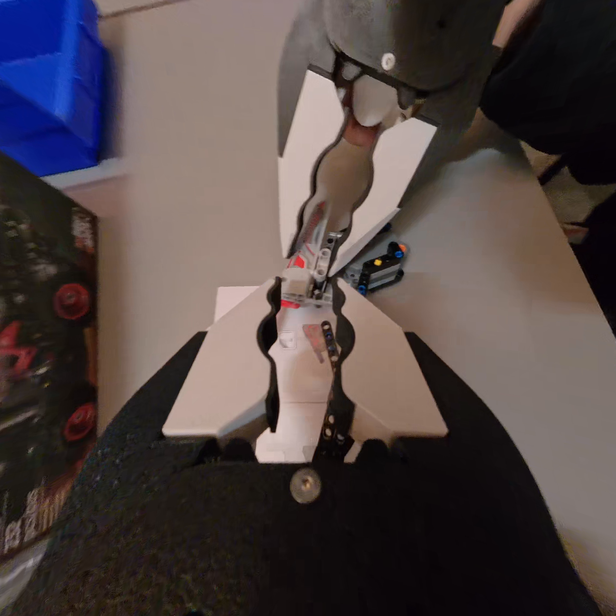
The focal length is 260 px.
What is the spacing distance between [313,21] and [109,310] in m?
0.26

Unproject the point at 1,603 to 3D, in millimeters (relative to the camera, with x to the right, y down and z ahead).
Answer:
(-201, 194, 169)

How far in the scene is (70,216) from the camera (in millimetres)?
232

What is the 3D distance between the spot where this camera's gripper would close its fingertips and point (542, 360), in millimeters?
198

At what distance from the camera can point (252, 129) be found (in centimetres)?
27.9

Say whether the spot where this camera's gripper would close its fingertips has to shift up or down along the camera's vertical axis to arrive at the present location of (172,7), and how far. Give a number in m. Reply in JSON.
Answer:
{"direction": "up", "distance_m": 0.381}

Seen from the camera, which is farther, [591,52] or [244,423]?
[591,52]

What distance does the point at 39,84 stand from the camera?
1.034 ft

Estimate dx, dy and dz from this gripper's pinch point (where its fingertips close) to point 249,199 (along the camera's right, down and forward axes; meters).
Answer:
(-0.059, -0.094, 0.106)

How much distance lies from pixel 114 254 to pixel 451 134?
0.29m

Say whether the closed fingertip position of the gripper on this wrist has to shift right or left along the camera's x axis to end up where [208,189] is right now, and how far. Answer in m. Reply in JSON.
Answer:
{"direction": "left", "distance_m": 0.102}

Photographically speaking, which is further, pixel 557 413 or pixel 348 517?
pixel 557 413

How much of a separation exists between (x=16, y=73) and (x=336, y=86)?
457 mm

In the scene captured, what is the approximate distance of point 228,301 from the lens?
0.23 meters

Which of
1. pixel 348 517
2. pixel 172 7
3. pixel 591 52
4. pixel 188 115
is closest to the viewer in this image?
pixel 348 517

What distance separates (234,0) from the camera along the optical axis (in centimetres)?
33.4

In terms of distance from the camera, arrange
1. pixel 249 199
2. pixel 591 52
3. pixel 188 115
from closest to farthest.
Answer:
1. pixel 591 52
2. pixel 249 199
3. pixel 188 115

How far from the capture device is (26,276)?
184mm

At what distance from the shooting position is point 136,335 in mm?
232

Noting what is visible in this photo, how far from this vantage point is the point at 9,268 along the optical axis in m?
0.17

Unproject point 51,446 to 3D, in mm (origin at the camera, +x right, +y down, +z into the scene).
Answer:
(-176, 95, 177)

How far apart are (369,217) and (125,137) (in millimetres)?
307

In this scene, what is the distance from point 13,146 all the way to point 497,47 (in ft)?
1.26

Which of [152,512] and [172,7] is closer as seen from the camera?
[152,512]

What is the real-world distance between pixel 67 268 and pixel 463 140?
15.06 inches

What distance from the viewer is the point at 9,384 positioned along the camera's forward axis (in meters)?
0.16

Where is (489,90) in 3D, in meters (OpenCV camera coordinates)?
(0.134, -0.160, 0.191)
